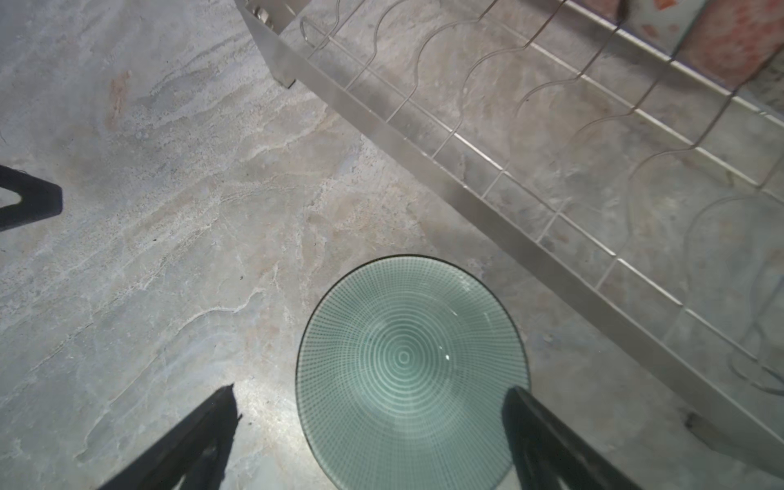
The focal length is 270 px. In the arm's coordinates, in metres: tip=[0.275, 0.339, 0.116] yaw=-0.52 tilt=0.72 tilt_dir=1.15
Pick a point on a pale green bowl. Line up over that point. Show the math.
Pale green bowl: at (411, 368)
Going straight down, the gripper lands at: (376, 373)
Gap right in the image ≈ 0.019 m
Gap up in the image ≈ 0.002 m
Image right, in the arm's axes = (cos(yaw), sin(yaw)) = (cos(-0.52), sin(-0.52)) = (0.868, -0.497)
Image up, in the arm's axes = (-sin(yaw), cos(yaw)) = (0.497, 0.868)
Move = gap right · image right + gap up · image up = 0.019 · (0.868, -0.497) + 0.002 · (0.497, 0.868) = (0.017, -0.008) m
Target = tip + move = (0.275, 0.339) + (0.017, -0.008) = (0.292, 0.331) m
Distance to move = √(0.017² + (-0.008)²) = 0.019 m
Lined up already (within 0.02 m)? 0.019 < 0.02, so yes
